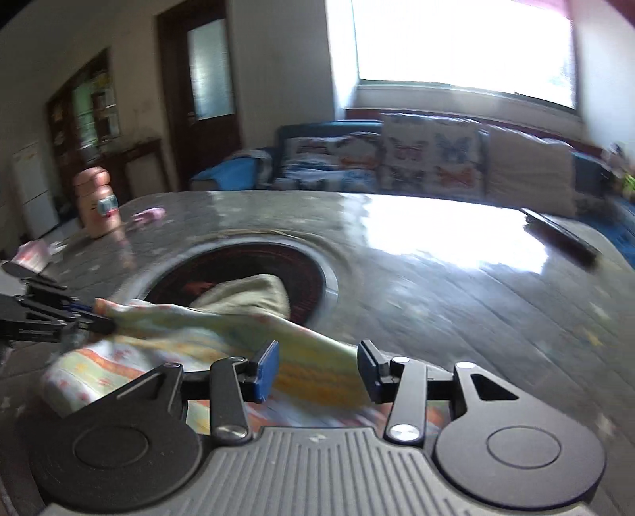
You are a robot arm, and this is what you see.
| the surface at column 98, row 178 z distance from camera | 0.466 m. |
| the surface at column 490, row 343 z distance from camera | 0.212 m. |
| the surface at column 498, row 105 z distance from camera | 1.778 m. |
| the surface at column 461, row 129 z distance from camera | 1.376 m. |
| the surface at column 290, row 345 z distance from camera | 0.192 m. |
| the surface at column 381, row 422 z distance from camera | 0.142 m. |
